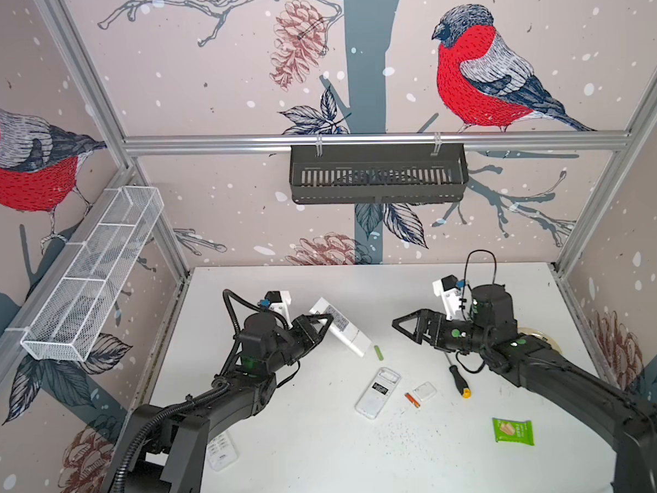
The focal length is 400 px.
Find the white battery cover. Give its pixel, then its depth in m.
(425, 390), 0.960 m
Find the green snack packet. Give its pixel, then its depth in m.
(505, 431), 0.889 m
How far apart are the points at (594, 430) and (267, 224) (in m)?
0.928
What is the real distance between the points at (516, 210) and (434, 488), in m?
0.771
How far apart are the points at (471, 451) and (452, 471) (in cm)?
6.5
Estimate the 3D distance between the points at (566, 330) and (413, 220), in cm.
51.6
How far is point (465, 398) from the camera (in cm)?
94.4
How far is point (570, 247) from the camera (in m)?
1.195
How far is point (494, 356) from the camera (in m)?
0.656
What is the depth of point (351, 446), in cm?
88.0
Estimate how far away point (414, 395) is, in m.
0.956
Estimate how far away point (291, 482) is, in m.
0.835
